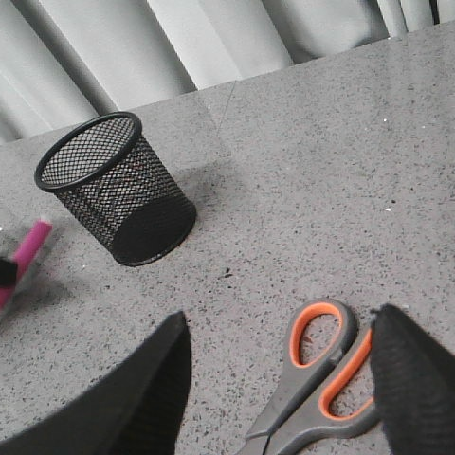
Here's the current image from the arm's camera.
Query: Relative to my fingertips, how far to the side is the scissors (millimetres)?
Result: 7 mm to the right
Query: how far do I still have to push forward to be even with the scissors
(in millimetres)
Result: approximately 92 mm
